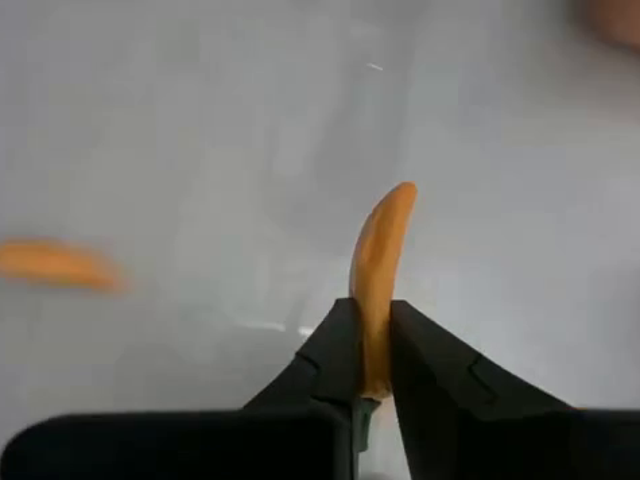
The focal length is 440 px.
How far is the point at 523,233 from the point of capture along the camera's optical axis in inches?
9.38

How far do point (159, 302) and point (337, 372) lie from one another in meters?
0.150

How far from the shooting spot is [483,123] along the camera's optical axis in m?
0.252

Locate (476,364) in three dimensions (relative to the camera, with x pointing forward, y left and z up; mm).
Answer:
(72, -26, -21)

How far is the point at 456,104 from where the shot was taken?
25.3 centimetres

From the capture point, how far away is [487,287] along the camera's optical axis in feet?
0.743

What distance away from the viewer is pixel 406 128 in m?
0.243

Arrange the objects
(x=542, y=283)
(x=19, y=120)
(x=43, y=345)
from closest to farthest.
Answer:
1. (x=43, y=345)
2. (x=19, y=120)
3. (x=542, y=283)

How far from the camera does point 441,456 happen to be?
0.211 feet

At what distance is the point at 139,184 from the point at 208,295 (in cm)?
6.3

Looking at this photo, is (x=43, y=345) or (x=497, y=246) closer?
(x=43, y=345)

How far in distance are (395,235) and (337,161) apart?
142 mm

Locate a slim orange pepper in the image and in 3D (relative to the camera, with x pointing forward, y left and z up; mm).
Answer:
[379, 254], at (93, -13, -3)

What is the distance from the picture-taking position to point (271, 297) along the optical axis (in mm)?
207

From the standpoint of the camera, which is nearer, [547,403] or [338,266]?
[547,403]

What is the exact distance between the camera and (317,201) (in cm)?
22.3

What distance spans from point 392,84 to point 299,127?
0.062 metres

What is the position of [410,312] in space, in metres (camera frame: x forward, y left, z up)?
(0.099, -0.021, -0.016)
